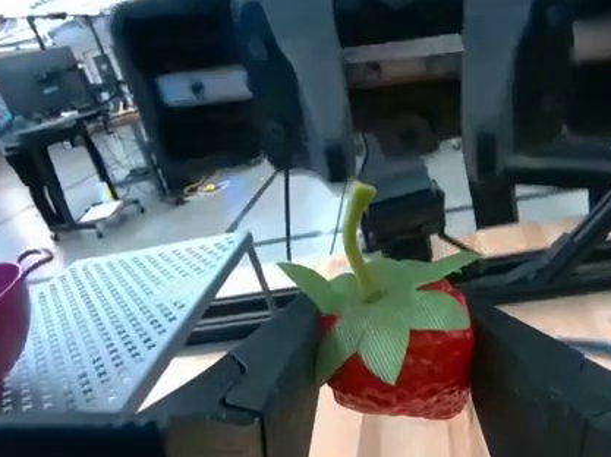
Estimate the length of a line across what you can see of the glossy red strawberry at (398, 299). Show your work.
True size ≈ 3.3 cm
Edges: (308, 296), (466, 303)
Size in the image = √((466 - 308)² + (303 - 296)²) = 158 px
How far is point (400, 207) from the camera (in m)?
0.453
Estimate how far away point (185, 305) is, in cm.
36.9
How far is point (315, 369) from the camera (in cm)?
9.2
